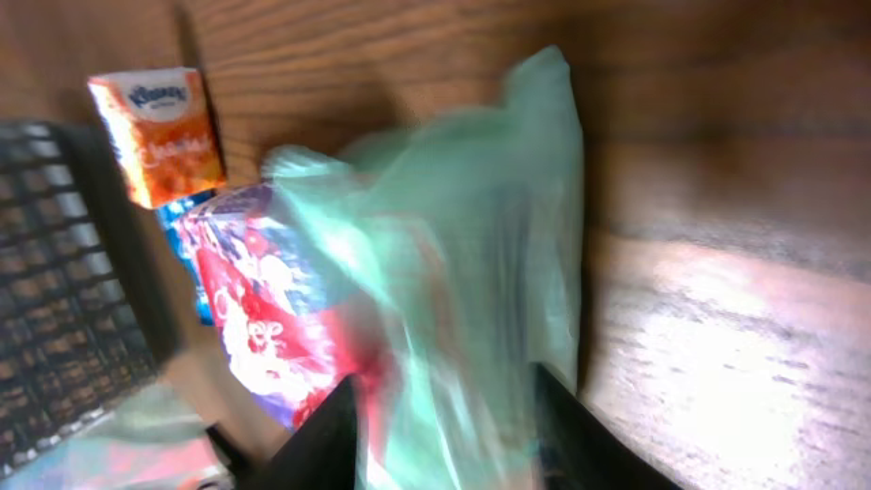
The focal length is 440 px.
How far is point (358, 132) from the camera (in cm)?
17.8
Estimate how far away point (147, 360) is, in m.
0.565
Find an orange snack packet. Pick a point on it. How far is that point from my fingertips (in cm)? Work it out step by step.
Where the fingertips would meet: at (430, 405), depth ≈ 9.5 cm
Orange snack packet: at (153, 109), depth ≈ 24.0 cm
Ahead = object depth − fingertip depth = 24.0 − 9.5 = 14.5 cm
Right of the fingertips ≈ -15.3 cm
Down from the fingertips ≈ -10.8 cm
Total distance = √(ahead² + right² + down²) = √(14.5² + (-15.3)² + (-10.8)²) = 23.7 cm
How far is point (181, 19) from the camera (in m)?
0.247
